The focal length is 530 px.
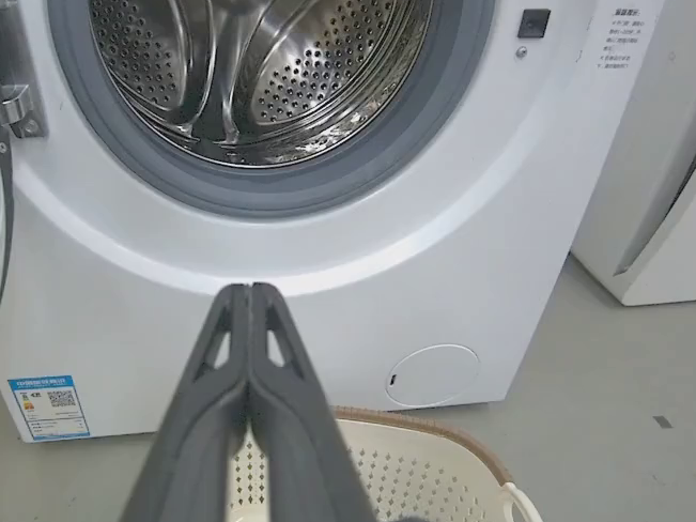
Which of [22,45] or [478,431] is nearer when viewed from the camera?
[22,45]

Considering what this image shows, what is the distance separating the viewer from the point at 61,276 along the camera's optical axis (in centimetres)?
45.1

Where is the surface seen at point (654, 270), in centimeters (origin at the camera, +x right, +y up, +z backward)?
(47.2, -1.5, -88.6)

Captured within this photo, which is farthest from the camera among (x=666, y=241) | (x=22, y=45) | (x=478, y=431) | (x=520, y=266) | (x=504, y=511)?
(x=666, y=241)

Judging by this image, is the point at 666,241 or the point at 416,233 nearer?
the point at 416,233

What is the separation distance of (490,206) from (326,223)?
0.153m

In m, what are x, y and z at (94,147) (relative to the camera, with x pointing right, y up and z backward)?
(-0.212, 0.096, -0.411)

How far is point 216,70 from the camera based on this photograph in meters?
0.750

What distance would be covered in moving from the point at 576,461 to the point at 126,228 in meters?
0.599

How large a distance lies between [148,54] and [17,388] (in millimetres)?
472

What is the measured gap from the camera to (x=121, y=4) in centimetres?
65.0

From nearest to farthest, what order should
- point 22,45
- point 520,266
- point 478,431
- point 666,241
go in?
1. point 22,45
2. point 520,266
3. point 478,431
4. point 666,241

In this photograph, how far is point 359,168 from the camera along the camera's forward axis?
481 mm

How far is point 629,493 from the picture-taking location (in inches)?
25.79

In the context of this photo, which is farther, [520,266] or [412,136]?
[520,266]

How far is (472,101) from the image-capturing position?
1.551 feet

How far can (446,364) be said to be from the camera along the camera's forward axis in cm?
63.9

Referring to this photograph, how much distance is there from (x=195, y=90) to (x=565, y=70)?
51.4cm

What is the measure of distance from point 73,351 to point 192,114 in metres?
0.425

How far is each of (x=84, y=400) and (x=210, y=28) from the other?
0.522 metres

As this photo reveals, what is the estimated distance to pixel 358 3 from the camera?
736 millimetres

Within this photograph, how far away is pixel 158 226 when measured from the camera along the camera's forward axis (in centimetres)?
46.5

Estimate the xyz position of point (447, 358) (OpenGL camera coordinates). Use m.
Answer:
(0.113, -0.115, -0.635)
